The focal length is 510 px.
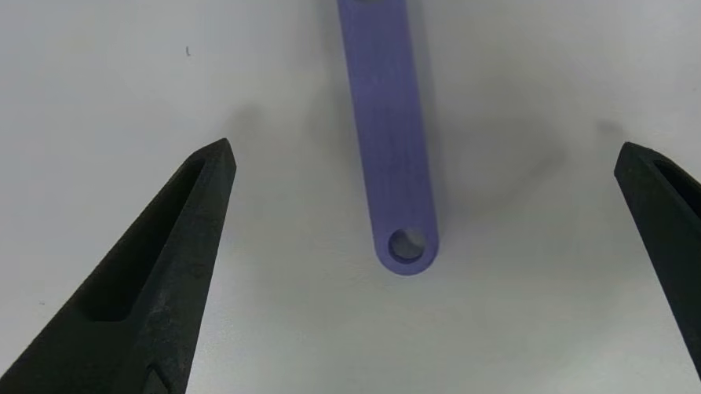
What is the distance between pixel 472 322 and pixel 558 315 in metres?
0.025

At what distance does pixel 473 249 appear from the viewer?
0.144 meters

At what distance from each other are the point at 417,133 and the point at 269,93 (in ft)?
0.153

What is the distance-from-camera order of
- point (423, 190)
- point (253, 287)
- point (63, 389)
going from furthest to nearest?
point (253, 287) > point (423, 190) > point (63, 389)

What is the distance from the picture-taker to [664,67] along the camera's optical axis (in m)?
0.129

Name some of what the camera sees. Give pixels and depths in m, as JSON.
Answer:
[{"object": "purple bar", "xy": [386, 115], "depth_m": 0.137}]

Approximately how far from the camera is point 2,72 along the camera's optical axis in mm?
168

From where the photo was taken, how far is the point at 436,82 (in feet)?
0.463

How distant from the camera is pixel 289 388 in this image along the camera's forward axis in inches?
6.26

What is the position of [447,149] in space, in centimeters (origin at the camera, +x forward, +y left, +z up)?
(14.2, -2.8, 1.4)

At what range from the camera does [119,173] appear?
0.164 metres

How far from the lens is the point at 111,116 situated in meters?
0.162

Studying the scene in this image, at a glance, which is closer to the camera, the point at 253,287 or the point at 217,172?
the point at 217,172

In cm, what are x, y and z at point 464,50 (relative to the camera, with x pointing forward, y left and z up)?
(13.9, -3.2, 4.1)

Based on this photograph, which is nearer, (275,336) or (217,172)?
(217,172)

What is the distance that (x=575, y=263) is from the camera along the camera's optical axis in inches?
5.45

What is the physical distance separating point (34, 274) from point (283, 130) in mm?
96

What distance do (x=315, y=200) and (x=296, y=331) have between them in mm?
41
